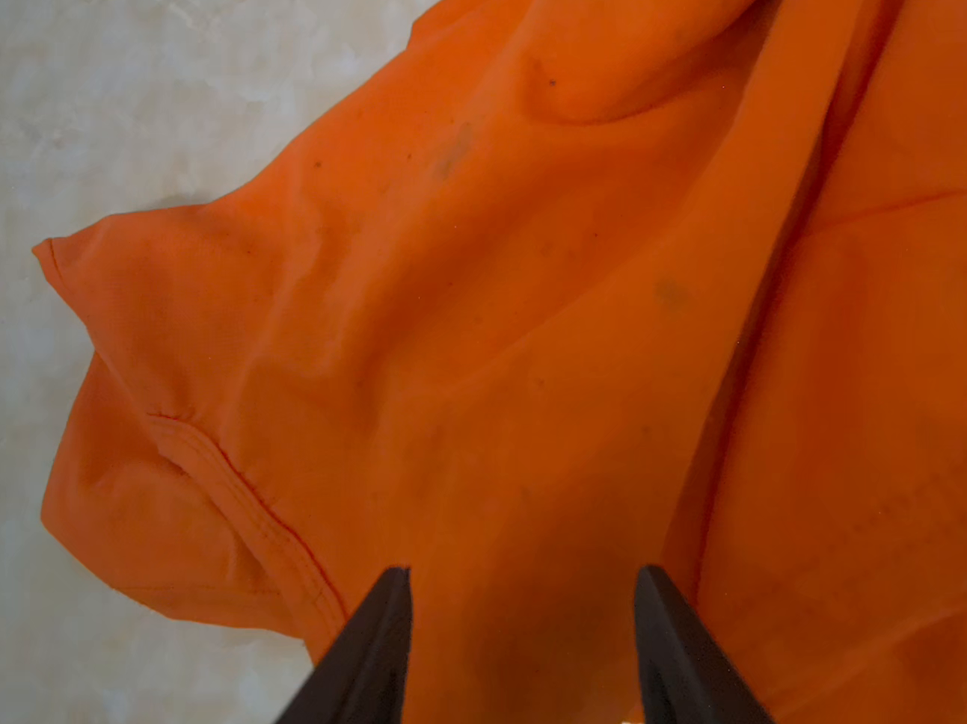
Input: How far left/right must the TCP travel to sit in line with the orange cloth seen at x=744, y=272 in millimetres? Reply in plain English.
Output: Close to 47 mm right.
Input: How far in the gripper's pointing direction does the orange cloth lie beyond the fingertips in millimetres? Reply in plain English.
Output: Approximately 38 mm.
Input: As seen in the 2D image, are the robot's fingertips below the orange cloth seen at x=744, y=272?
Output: Yes.
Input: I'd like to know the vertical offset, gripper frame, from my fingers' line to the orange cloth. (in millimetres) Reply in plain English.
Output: Go 46 mm up.
